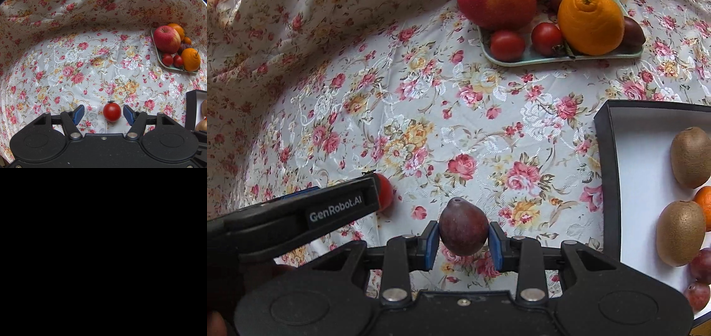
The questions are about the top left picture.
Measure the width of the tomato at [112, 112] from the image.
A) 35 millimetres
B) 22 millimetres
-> A
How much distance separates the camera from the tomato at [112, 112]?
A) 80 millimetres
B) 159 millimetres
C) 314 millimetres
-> B
